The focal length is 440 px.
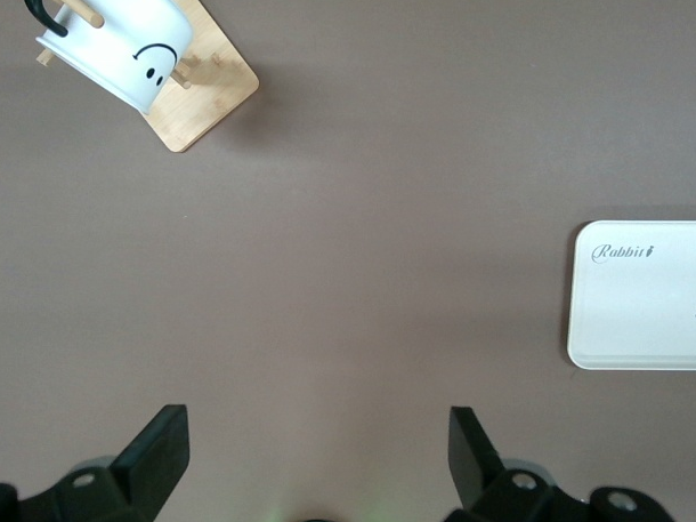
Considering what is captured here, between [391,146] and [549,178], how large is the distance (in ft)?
0.750

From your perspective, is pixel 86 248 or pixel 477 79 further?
pixel 86 248

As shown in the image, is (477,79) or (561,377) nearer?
(477,79)

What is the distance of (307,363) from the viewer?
675 mm

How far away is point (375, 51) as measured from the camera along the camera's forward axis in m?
0.611

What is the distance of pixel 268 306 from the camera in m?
0.665

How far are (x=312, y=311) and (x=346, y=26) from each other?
1.329 feet

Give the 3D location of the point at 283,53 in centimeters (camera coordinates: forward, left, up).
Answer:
(61.5, 9.0, 29.0)

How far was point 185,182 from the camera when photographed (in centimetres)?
64.3

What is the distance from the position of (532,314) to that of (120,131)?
66.0cm

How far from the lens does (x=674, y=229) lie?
0.628 m

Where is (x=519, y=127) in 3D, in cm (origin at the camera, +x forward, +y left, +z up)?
(61.9, -24.1, 18.7)

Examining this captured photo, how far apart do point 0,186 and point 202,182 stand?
1.004 ft

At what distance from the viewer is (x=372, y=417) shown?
0.684m

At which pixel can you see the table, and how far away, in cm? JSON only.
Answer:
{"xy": [314, 424], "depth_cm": 68.8}

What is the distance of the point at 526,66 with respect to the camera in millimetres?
607

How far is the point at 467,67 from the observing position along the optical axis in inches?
24.02
